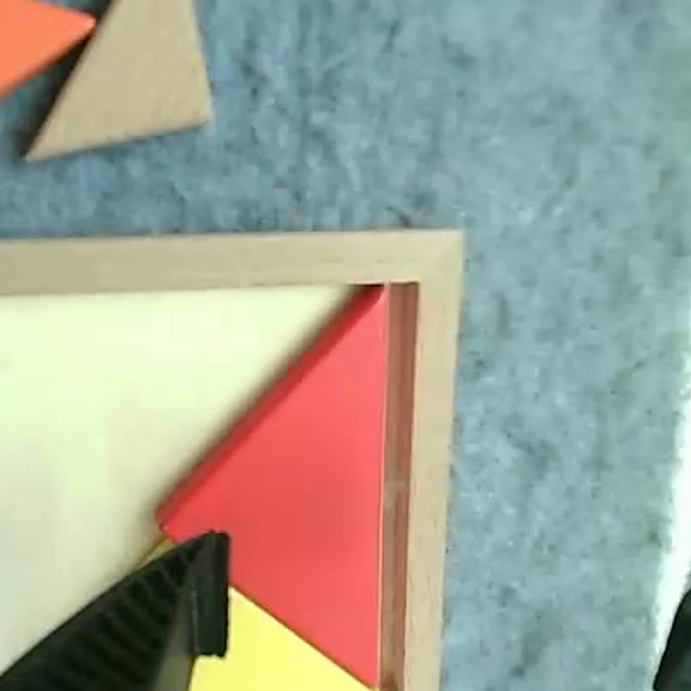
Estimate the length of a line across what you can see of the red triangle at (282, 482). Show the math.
Physical size ~ 4.3 cm
Edge pixels: (183, 480), (382, 486)
Size in pixels = sqrt((382 - 183)**2 + (486 - 480)**2) = 199 px
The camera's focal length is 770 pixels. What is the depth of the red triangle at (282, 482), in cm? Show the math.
Depth = focal length * physical size / size in pixels = 770 * 4.3 / 199 = 16.6 cm
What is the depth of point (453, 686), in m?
0.197
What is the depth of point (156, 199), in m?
0.149
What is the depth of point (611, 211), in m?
0.172
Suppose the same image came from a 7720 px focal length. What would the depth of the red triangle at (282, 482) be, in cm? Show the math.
Depth = focal length * physical size / size in pixels = 7720 * 4.3 / 199 = 166.8 cm
